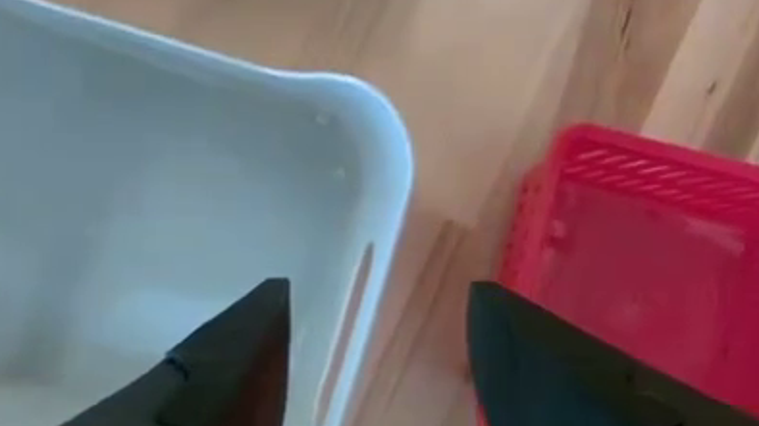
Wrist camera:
Operator: 20 centimeters forward along the gripper axis — would that still leave it short of the red basket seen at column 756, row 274?
Robot: No
Operator: What direction, left or right, puts the gripper in line with the red basket?
Robot: Right
